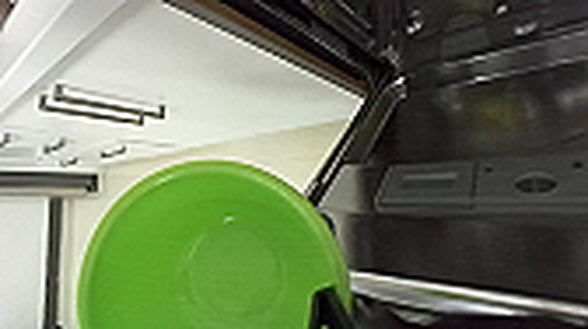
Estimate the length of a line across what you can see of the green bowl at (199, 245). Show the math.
Real size ≈ 12.9 cm
Edges: (89, 245), (337, 245)
Size in pixels = 337 - 89 = 248 px
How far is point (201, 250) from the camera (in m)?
0.188
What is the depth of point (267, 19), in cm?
47.9
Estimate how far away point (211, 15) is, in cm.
42.0
